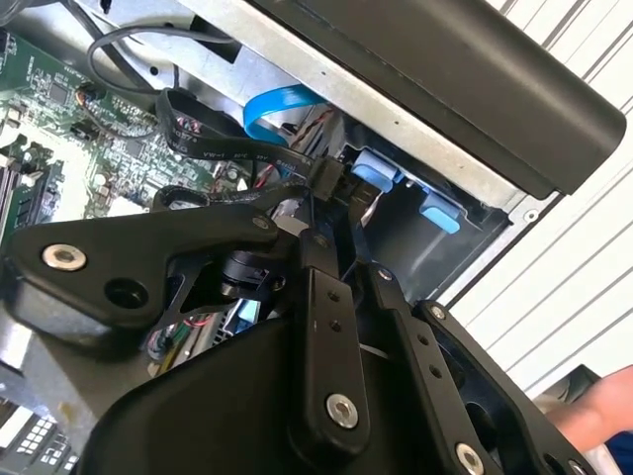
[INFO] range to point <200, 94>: 27.7 centimeters
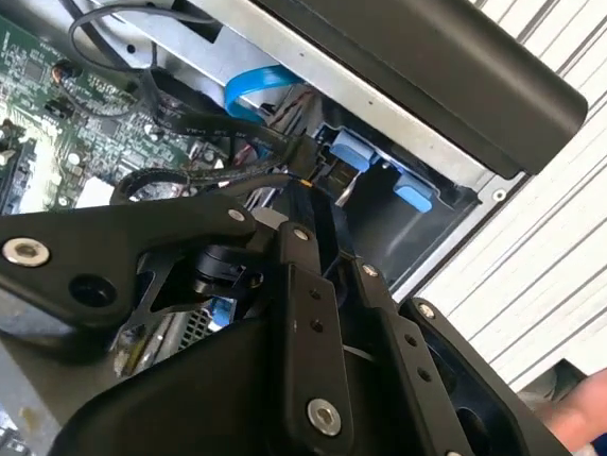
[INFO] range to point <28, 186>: 32.9 centimeters
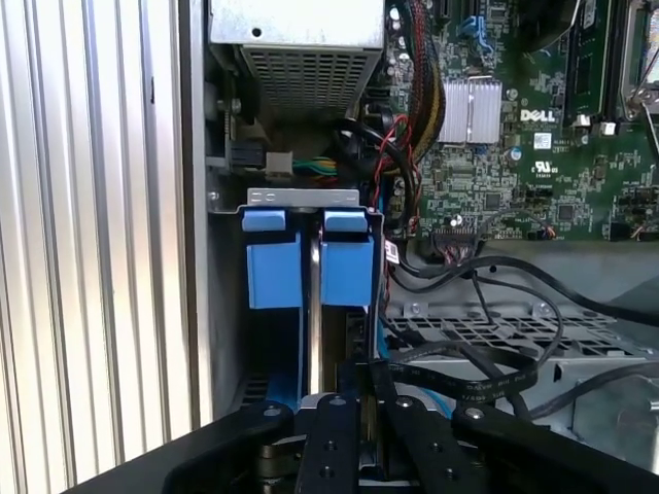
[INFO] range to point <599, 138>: 30.4 centimeters
